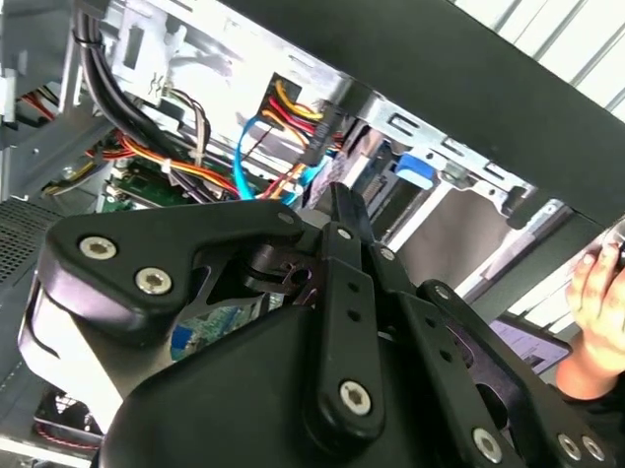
In this photo, of pixel (424, 86) and pixel (468, 348), the one closer to the camera is pixel (468, 348).
Of the two, pixel (366, 190) and pixel (349, 67), the one nearest the camera is pixel (349, 67).
The depth of pixel (333, 395) is 63 millimeters.
By my estimate, pixel (542, 205) is 169 millimeters from the camera.
Along the camera's viewing axis, pixel (425, 306) is 101 millimeters out.
The segment joining pixel (424, 86) and pixel (542, 205) has a length of 79 millimeters.
